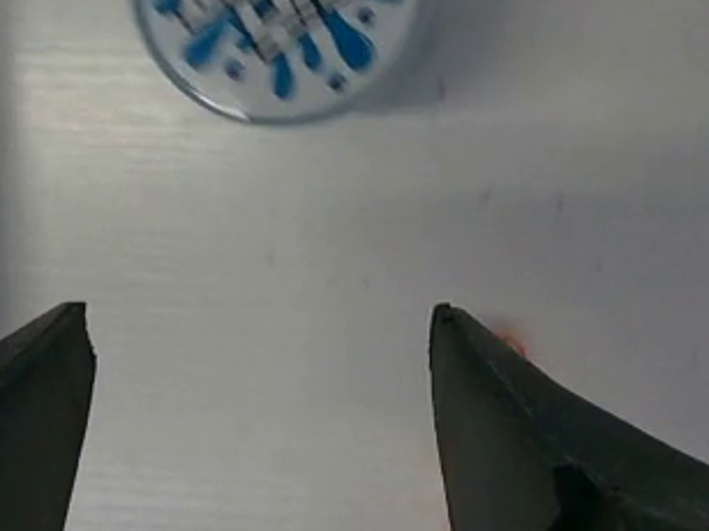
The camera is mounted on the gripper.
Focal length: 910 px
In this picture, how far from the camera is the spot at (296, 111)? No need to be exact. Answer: 7 in
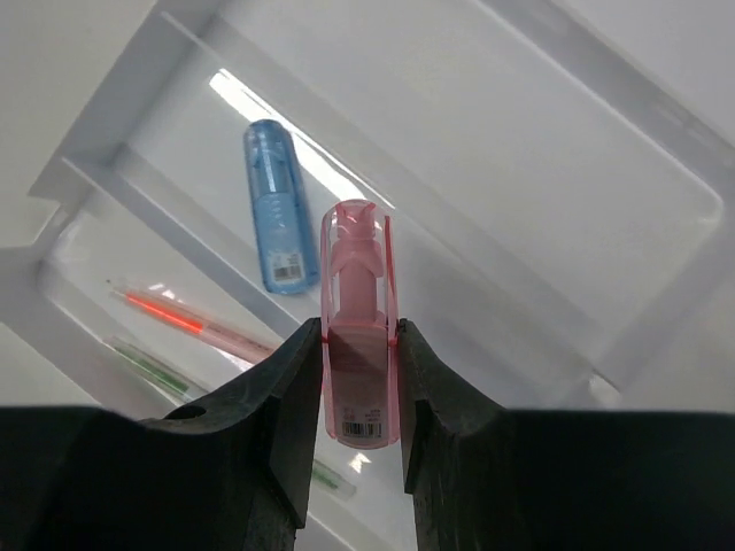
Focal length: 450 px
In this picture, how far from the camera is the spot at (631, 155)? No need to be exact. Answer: 8 in
